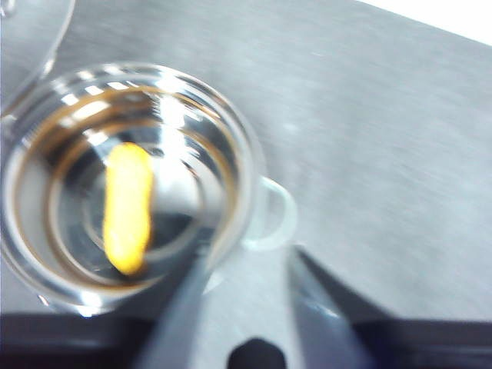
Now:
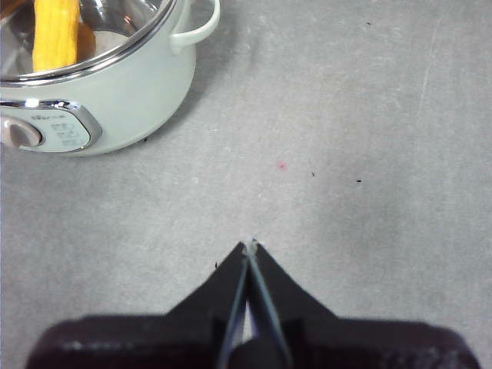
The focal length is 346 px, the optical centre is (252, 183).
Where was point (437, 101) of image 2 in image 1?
[463, 255]
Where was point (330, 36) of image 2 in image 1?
[373, 176]
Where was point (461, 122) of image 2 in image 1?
[481, 278]
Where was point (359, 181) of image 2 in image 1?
hidden
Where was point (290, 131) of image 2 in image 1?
hidden
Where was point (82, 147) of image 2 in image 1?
hidden
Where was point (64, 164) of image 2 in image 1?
hidden
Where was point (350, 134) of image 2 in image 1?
[386, 286]
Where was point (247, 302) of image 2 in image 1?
on the gripper
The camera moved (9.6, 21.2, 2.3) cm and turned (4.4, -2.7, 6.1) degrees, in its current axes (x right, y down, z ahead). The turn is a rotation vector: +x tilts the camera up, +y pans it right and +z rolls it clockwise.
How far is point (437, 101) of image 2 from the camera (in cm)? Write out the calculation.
Same point in image 1: (463, 255)
Lens distortion: small
Without the rotation = (463, 255) rotated by (-4.4, 2.7, -6.1) degrees = (498, 261)
Shift in y = 261 - 101 = 160 px
Pixels from centre = 261 - 183 = 78 px
Depth = (focal length * move down - pixels from centre * move ahead) / shift = (346 * 21.2 - 78 * 2.3) / 160 = (7335.2 - 179.4) / 160 = 7155.8 / 160 = 44.7 cm
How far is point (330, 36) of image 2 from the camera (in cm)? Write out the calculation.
Same point in image 1: (373, 176)
Lens distortion: small
Without the rotation = (373, 176) rotated by (-4.4, 2.7, -6.1) degrees = (392, 189)
Shift in y = 189 - 36 = 153 px
Pixels from centre = 189 - 183 = 6 px
Depth = (focal length * move down - pixels from centre * move ahead) / shift = (346 * 21.2 - 6 * 2.3) / 153 = (7335.2 - 13.8) / 153 = 7321.4 / 153 = 47.9 cm
